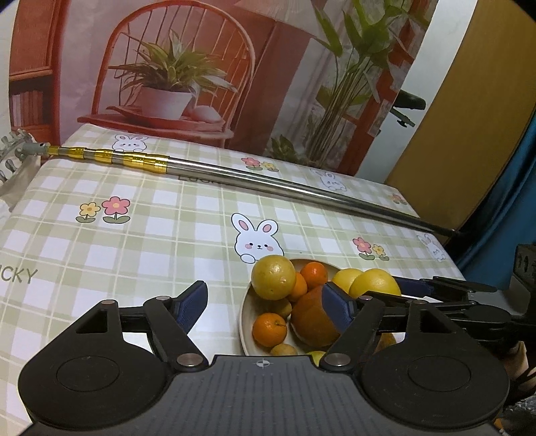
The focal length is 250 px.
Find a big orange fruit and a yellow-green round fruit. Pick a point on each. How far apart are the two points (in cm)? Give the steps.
Big orange fruit: at (312, 322), depth ≈ 22.9 cm
Yellow-green round fruit: at (273, 277), depth ≈ 23.3 cm
Offset across the image ≈ 5.9 cm
Depth offset = 23.3 − 22.9 = 0.4 cm
Distance = √(offset across the image² + depth offset²) = √(5.9² + 0.4²) = 5.9 cm
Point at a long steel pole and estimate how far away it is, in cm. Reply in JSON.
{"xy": [268, 183], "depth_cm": 42.8}
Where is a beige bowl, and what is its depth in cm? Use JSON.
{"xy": [246, 322], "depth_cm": 23.8}
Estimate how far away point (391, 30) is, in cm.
51.6
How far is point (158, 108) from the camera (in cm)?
57.0
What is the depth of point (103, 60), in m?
0.421
